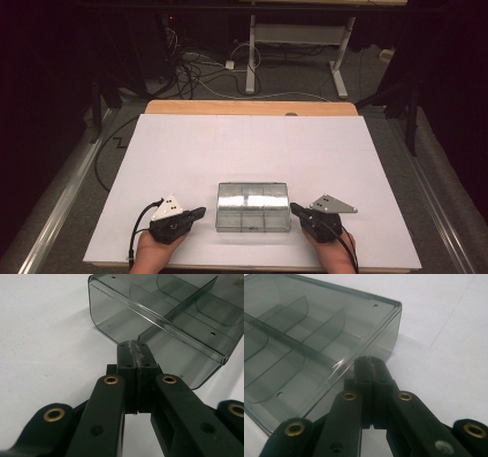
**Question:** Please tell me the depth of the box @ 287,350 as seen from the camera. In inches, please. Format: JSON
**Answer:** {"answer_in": 6.6}

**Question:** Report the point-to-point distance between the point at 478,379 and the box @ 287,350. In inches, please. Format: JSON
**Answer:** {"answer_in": 6.9}

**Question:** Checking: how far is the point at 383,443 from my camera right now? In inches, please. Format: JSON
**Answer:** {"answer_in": 4.3}

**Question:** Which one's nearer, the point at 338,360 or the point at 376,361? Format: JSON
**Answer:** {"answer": "point at 376,361"}

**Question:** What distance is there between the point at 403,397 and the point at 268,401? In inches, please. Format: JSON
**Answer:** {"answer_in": 4.4}

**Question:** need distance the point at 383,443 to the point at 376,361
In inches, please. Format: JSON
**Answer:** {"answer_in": 2.1}

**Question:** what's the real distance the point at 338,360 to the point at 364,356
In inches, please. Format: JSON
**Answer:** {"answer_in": 1.9}

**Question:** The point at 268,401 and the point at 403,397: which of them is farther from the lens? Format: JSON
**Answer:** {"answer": "point at 268,401"}

